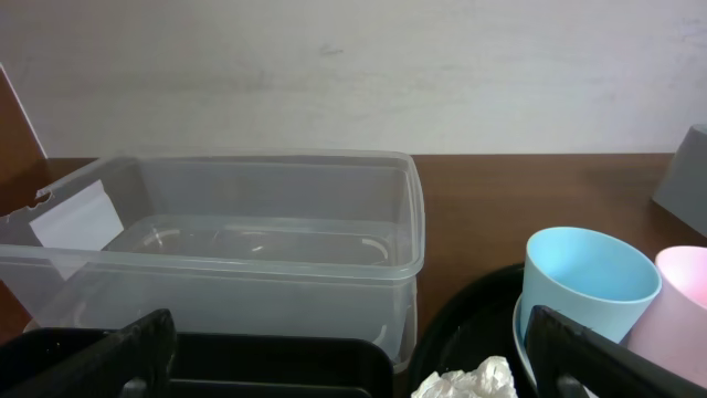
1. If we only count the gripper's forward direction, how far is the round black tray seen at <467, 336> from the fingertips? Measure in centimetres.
around 14.3 cm
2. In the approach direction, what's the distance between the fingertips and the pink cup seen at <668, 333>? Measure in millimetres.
around 94 mm
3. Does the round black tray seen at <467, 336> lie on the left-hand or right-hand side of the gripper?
right
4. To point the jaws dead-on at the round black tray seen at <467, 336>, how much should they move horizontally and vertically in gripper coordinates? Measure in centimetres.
9.4 cm right, then 15.7 cm down
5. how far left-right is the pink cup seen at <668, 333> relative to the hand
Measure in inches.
7.8 in right
